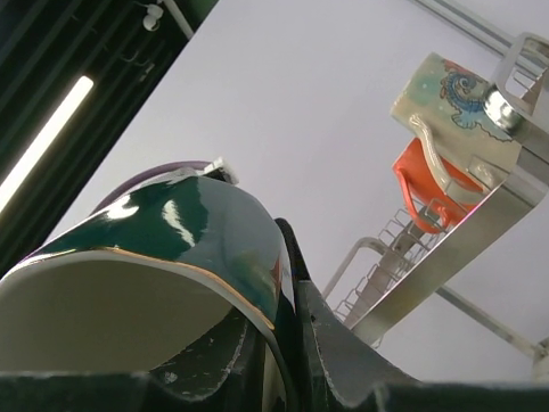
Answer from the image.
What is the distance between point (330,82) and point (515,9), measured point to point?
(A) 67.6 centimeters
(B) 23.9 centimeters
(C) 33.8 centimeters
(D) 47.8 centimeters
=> C
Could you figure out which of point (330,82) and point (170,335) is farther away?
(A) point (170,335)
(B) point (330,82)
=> B
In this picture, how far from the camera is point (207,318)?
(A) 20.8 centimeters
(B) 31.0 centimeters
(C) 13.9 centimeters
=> C
